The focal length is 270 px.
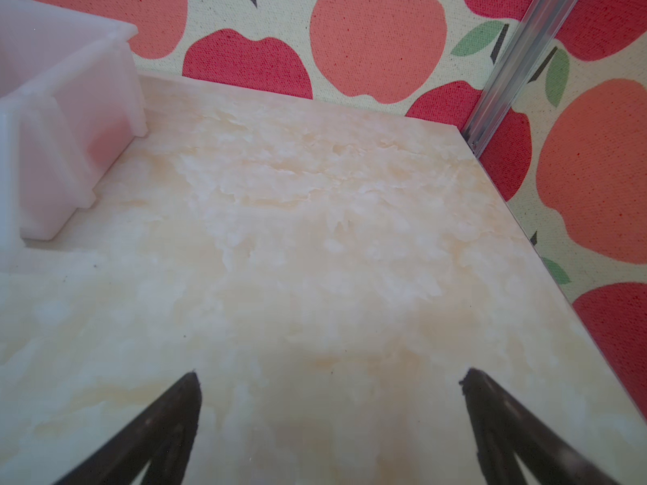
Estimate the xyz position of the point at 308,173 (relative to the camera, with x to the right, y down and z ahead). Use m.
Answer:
(-0.014, -0.066, 0.273)

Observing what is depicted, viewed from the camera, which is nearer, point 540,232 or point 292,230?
point 292,230

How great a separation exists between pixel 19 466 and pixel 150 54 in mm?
422

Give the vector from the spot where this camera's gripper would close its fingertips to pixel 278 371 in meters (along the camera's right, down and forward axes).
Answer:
(-0.027, 0.022, 0.063)

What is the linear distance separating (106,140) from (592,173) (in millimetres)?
462

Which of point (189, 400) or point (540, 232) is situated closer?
point (189, 400)

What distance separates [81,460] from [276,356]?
0.091 metres

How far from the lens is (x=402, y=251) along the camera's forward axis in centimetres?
23.1

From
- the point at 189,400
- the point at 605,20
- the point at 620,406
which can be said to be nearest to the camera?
the point at 189,400

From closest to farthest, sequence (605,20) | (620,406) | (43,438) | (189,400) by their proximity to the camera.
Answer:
(189,400) < (43,438) < (620,406) < (605,20)

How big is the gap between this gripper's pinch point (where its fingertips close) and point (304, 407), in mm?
67

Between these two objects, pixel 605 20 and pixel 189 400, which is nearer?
pixel 189 400

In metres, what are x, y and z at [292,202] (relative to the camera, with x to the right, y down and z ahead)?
(-0.027, -0.034, 0.244)

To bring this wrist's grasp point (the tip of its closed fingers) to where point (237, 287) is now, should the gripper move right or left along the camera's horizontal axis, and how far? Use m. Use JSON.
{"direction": "left", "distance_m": 0.060}

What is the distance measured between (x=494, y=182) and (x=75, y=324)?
50.2 cm

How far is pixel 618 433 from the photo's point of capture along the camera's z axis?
170mm

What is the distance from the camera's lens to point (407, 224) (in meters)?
0.254

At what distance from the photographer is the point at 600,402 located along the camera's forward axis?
7.09 inches

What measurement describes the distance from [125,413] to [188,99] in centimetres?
30.2

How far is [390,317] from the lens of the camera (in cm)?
19.2

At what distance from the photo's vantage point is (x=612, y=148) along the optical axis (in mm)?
260

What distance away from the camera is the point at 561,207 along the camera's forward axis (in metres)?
0.310

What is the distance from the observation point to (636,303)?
0.237 m

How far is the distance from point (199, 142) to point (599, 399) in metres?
0.377

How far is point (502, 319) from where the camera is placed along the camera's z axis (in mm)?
207

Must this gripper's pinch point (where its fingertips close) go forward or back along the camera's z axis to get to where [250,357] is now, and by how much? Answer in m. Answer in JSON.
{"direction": "forward", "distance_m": 0.065}

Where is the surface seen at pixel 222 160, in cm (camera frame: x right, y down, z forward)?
(-9.6, -7.4, 26.2)
